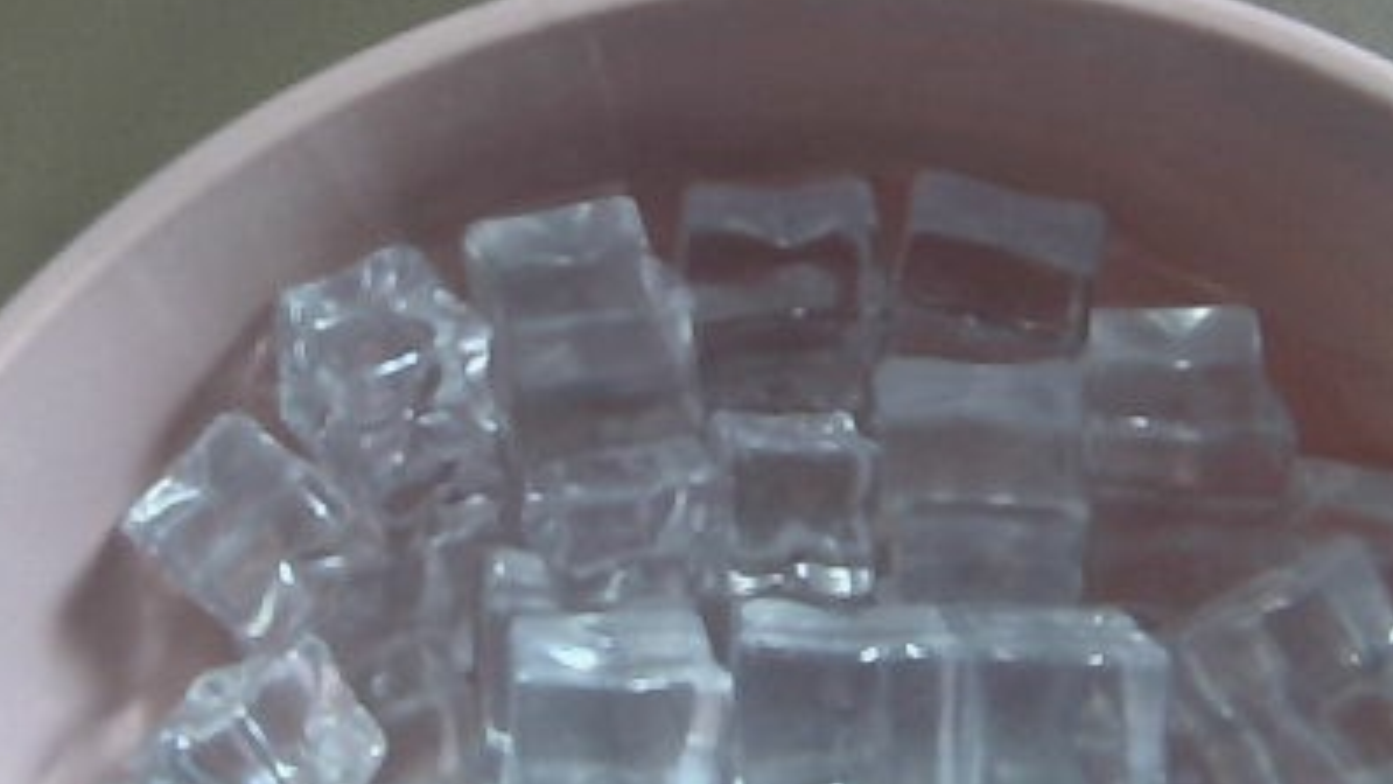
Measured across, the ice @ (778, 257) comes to 2 centimetres.
